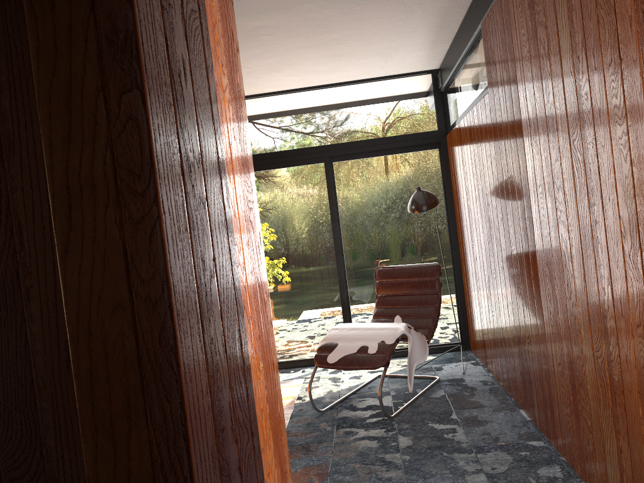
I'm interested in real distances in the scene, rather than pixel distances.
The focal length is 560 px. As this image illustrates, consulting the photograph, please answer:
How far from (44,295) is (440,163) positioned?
4.23m

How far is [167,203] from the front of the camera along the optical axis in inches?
30.8

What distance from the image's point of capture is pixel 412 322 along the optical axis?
4386 millimetres

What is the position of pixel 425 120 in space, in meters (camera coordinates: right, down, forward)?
(0.94, -1.10, 5.08)

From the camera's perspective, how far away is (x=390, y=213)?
5.18 meters

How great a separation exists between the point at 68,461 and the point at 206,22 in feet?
3.62

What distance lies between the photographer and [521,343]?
329 cm

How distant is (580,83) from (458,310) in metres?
3.37

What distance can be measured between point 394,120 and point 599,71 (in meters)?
3.29

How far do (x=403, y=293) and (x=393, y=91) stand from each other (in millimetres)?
1867

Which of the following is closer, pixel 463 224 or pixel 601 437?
pixel 601 437

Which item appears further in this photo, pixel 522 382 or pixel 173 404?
pixel 522 382

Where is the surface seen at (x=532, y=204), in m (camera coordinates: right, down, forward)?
(1.05, -0.19, 2.77)

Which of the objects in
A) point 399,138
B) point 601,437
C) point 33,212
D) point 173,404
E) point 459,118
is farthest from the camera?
point 399,138

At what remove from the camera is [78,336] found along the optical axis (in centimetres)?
76

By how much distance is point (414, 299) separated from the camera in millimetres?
4520

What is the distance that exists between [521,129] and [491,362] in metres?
2.09

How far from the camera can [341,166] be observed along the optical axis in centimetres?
520

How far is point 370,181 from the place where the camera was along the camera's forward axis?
5.18 meters

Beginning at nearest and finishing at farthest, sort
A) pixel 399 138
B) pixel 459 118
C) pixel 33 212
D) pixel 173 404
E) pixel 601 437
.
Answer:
1. pixel 173 404
2. pixel 33 212
3. pixel 601 437
4. pixel 459 118
5. pixel 399 138

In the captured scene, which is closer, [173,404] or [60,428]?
[173,404]

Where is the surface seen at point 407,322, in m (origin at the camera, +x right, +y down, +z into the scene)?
(0.68, 0.64, 4.40)

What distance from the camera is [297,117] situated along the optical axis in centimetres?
517
